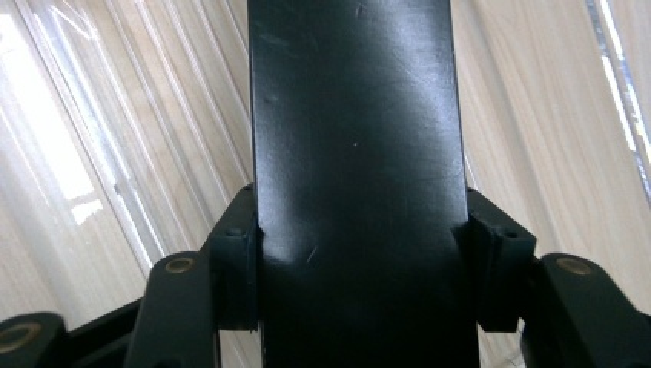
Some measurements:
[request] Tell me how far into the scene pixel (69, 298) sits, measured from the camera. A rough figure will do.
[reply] Roughly 13 centimeters.
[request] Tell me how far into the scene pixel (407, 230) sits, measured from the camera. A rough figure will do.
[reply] Roughly 8 centimeters.
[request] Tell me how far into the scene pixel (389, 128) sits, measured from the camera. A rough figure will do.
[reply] Roughly 8 centimeters.
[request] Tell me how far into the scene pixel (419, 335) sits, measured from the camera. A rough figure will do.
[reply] Roughly 8 centimeters.
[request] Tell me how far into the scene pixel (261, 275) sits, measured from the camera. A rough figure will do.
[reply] Roughly 8 centimeters.
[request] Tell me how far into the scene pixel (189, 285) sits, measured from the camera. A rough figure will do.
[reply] Roughly 6 centimeters.
